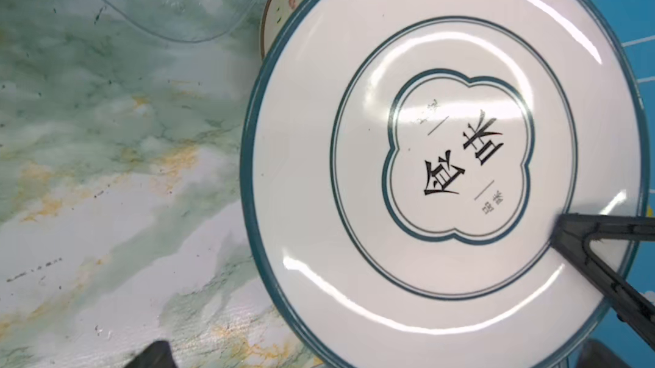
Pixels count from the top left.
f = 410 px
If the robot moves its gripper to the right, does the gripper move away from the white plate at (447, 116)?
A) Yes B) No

B

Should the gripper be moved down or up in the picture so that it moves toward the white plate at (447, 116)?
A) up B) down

A

